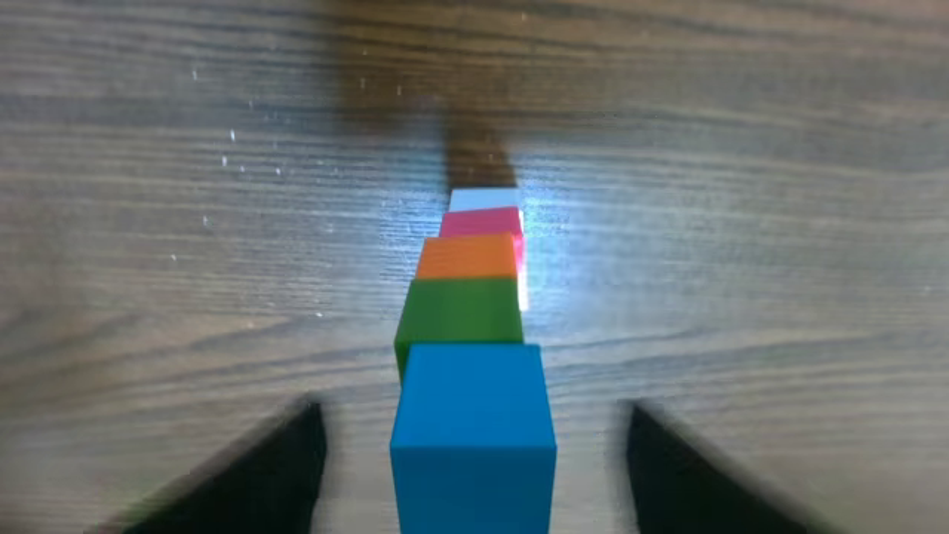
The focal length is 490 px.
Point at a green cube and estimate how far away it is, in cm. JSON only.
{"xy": [460, 310], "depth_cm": 10.6}
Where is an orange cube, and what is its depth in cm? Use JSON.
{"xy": [472, 257], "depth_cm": 12.4}
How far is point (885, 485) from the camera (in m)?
0.263
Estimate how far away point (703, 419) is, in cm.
24.3
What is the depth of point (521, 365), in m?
0.089
